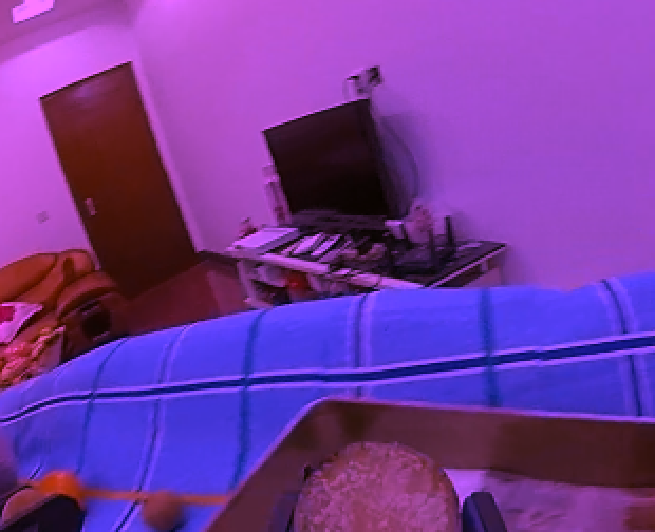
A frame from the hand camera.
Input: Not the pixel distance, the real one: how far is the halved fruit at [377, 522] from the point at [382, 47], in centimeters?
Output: 179.8
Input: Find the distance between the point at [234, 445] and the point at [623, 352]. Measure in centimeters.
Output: 23.9
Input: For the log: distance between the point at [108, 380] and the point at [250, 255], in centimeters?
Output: 197.0
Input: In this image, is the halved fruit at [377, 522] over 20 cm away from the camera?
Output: nope
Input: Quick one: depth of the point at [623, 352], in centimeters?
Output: 21.9
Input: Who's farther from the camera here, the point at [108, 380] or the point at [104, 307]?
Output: point at [104, 307]
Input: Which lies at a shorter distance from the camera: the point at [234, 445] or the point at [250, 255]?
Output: point at [234, 445]
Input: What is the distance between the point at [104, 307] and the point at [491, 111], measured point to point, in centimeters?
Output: 279.4
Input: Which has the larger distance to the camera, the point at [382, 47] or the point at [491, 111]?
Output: point at [382, 47]
